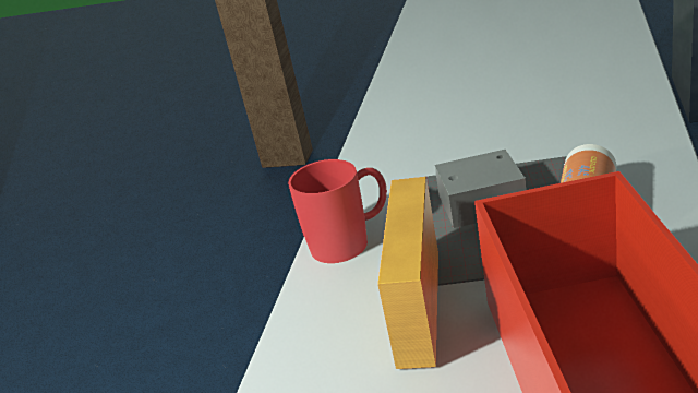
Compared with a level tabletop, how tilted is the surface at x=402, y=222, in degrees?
0

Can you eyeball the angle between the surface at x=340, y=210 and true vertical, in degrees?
1

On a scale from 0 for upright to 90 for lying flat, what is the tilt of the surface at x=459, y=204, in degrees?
0

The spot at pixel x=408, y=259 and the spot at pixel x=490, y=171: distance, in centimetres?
27.5

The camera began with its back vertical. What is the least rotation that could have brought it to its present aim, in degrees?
30

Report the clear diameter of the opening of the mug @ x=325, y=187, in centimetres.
7.8

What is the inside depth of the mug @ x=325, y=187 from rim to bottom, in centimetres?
10.1

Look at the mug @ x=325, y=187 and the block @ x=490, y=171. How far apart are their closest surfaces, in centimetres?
7.0

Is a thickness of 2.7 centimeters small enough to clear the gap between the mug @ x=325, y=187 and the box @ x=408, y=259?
yep

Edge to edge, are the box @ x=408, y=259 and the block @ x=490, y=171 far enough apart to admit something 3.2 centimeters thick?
yep

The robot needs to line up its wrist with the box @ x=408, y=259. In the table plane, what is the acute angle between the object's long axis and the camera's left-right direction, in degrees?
83

